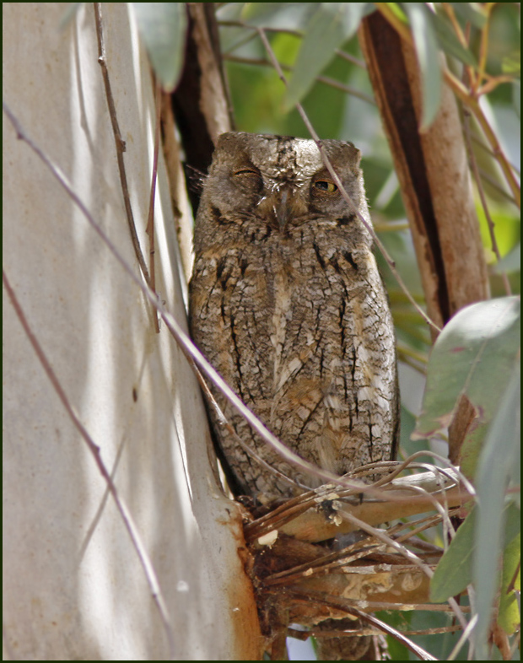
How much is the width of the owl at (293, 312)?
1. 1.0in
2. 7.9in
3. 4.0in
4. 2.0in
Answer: 3.
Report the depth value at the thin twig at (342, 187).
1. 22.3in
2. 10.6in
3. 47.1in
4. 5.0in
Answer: 1.
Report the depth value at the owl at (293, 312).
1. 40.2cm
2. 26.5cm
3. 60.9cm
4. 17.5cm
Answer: 3.
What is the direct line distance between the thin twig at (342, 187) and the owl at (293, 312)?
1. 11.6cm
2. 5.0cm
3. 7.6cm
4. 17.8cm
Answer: 3.
